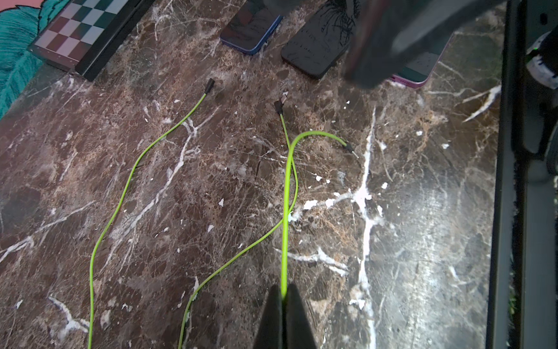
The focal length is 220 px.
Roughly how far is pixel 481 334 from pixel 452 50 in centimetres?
26.9

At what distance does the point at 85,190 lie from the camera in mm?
293

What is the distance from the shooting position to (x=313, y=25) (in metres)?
0.297

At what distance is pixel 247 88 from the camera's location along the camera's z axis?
0.964ft

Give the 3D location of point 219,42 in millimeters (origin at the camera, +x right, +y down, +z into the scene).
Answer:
(-91, -191, 335)

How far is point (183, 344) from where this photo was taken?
8.22 inches

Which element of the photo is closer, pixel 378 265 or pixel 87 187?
pixel 378 265

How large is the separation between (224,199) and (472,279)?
0.791ft

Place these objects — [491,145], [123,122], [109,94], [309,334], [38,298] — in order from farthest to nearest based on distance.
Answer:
[109,94]
[123,122]
[38,298]
[491,145]
[309,334]

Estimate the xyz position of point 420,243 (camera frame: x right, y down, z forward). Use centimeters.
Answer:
(12.8, 5.9, 19.5)

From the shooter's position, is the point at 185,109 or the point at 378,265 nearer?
the point at 378,265

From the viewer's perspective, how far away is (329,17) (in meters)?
0.295

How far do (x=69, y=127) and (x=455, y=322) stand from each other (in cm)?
52.4

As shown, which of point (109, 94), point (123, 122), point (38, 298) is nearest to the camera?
point (38, 298)

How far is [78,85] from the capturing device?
370 millimetres

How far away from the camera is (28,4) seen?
407 millimetres

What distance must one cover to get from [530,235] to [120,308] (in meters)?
0.393

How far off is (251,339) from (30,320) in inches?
10.10

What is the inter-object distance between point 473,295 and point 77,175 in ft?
1.526

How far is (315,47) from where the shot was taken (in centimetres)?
28.5

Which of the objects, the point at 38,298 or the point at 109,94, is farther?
the point at 109,94

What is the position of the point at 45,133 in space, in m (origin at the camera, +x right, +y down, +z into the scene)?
(-0.366, -0.060, 0.347)

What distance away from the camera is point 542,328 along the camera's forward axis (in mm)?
161
